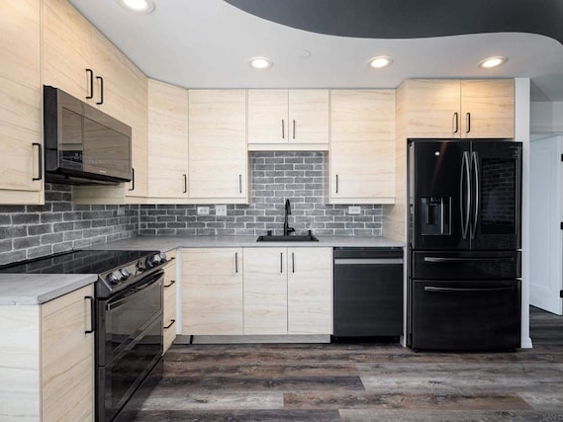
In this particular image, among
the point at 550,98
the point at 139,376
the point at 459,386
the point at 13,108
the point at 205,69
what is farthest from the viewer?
the point at 550,98

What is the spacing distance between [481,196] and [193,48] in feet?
8.13

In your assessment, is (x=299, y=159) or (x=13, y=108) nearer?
(x=13, y=108)

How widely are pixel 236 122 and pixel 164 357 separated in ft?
6.89

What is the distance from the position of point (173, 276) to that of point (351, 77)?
2211mm

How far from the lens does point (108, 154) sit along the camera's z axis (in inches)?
83.7

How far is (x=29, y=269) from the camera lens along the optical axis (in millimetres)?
1677

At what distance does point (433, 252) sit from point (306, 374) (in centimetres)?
140

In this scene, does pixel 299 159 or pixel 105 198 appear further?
pixel 299 159

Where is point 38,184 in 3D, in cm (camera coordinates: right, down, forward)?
(-113, -12, 156)

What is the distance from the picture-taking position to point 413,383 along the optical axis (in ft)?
7.63

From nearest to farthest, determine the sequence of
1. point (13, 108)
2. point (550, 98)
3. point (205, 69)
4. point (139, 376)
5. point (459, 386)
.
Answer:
point (13, 108), point (139, 376), point (459, 386), point (205, 69), point (550, 98)

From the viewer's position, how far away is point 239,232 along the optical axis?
350cm

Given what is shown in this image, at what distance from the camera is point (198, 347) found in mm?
2911

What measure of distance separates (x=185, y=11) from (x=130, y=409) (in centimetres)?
221

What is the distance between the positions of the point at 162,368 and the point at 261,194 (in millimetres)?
1807

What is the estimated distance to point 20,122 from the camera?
1449mm

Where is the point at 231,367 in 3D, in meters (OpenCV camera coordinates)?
(-0.38, 1.18, 2.55)

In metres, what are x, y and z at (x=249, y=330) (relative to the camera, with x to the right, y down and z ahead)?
(-0.27, 1.03, 2.91)

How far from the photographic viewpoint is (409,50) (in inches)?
93.7

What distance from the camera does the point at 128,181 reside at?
2.42m

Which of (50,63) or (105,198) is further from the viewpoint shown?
(105,198)

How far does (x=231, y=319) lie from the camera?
2.90 meters
